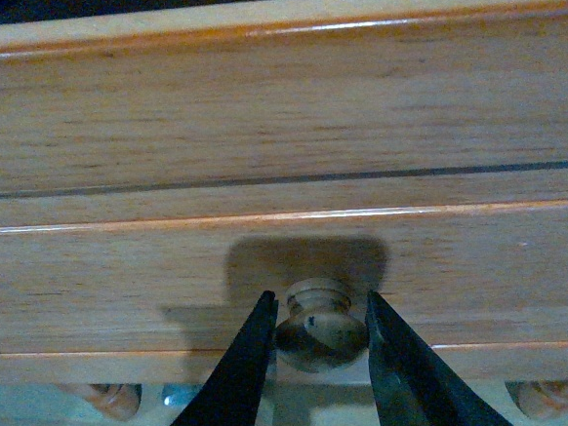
Which one's further back, the spot at [533, 329] or the drawer near [285, 250]? Return JSON. Answer: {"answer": "spot at [533, 329]"}
Work out how far the spot at [125, 224] is from the camera's viewpoint. Answer in inches. Return JSON. Answer: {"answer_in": 3.4}
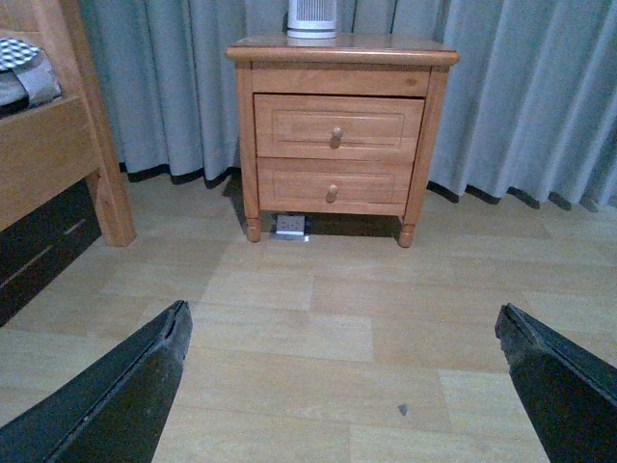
Which one's further back, the drawer near [337, 126] or the small grey box near [290, 225]? Return JSON. Answer: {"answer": "small grey box"}
Work out how far the spot at [597, 85] is from the camera's viewpoint. Answer in inches. Return JSON. Answer: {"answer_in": 41.6}
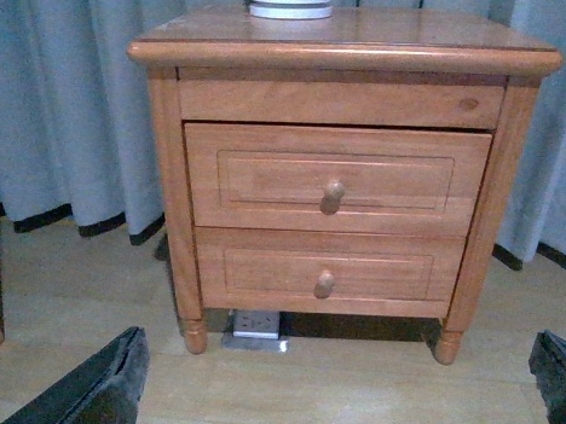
Which one's further back, the small grey box near [255, 324] or the round knob near [331, 192]? Return JSON. Answer: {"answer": "small grey box"}
Work out how far the spot at [531, 210] is from the camera's viewpoint. Answer in inches. Return JSON. Answer: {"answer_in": 36.2}
